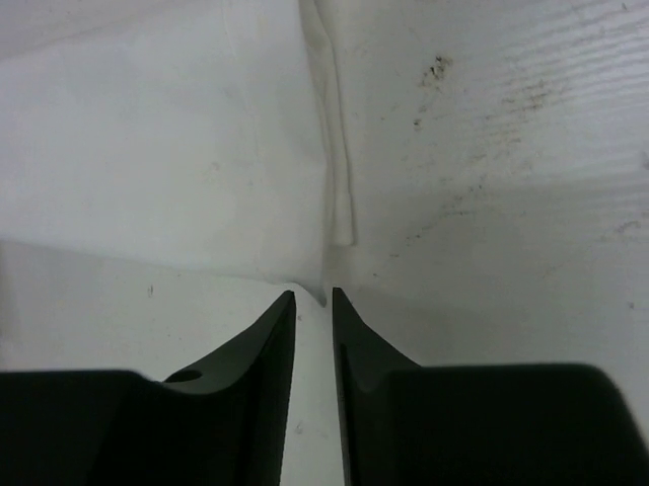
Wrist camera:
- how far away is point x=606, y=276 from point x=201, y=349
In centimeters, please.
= 19.5
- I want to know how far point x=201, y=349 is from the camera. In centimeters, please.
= 22.6
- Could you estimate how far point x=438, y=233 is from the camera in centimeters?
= 14.2
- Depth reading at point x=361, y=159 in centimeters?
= 15.2
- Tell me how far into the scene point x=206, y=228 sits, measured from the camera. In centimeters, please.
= 20.3
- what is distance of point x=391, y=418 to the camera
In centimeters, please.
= 3.2
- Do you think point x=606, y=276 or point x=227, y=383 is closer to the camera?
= point x=227, y=383
